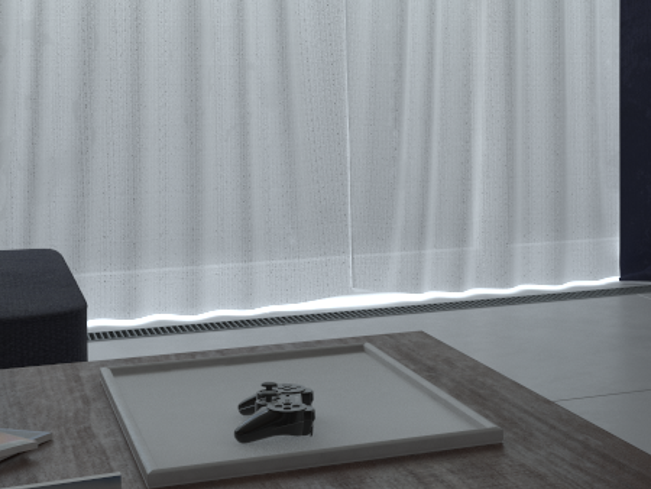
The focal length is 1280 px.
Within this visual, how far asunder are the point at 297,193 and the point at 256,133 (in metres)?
0.21

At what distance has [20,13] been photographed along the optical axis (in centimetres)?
351

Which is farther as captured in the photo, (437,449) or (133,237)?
(133,237)

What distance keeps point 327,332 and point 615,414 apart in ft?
3.57

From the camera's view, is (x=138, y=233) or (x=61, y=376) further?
(x=138, y=233)

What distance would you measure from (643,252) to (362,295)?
916mm

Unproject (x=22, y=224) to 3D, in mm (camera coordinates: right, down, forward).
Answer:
(-800, -60, 3547)

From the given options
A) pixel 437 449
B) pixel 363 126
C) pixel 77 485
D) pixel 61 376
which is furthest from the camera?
pixel 363 126

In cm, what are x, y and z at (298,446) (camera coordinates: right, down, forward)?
(-2, 17, 114)

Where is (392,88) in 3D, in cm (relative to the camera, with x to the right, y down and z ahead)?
(20, -45, 374)

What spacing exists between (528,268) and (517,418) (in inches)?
111

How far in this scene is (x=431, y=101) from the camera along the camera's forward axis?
3.79 metres

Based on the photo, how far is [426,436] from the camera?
112 cm

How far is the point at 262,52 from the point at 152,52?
309mm

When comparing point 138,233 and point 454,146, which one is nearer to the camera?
point 138,233

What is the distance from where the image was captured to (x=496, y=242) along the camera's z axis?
3.91 m

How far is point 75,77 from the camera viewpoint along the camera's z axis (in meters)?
3.53

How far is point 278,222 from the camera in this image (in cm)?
374

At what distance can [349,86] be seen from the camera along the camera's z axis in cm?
373

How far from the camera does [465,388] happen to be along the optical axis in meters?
1.33

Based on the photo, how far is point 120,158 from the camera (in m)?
3.60

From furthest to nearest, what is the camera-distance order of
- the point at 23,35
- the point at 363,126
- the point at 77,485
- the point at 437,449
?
the point at 363,126, the point at 23,35, the point at 437,449, the point at 77,485

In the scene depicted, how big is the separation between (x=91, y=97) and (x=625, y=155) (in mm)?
1652
